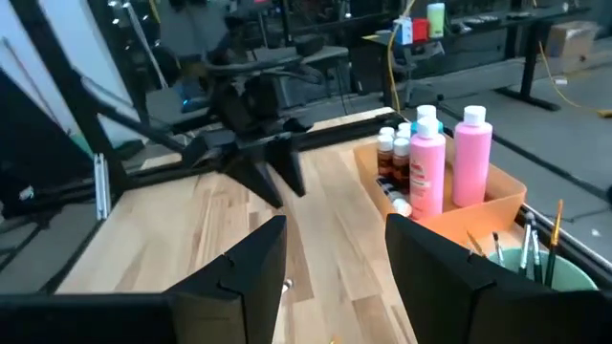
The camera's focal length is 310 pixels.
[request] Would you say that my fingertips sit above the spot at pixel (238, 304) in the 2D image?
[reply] yes
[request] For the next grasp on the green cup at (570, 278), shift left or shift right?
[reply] right
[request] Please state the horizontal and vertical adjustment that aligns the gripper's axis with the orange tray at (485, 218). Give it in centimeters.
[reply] right: 22.7 centimeters, down: 15.3 centimeters
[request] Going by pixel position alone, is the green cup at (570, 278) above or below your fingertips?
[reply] below
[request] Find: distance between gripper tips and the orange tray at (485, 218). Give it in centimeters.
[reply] 39.2 centimeters
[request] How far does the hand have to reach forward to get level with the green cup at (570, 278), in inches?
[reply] 4.7 inches
